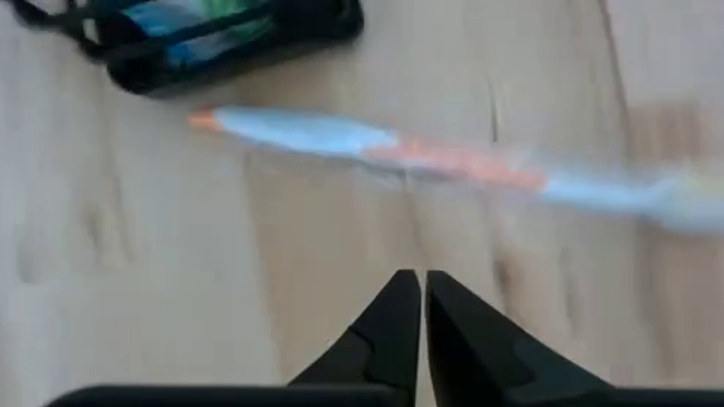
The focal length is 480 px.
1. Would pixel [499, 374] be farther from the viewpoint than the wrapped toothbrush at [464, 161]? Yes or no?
No.
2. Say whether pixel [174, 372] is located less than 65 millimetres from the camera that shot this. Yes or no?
No.
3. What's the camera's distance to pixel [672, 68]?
154 millimetres.
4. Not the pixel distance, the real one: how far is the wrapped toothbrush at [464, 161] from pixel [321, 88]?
54 millimetres.
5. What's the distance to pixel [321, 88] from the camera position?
161 millimetres.
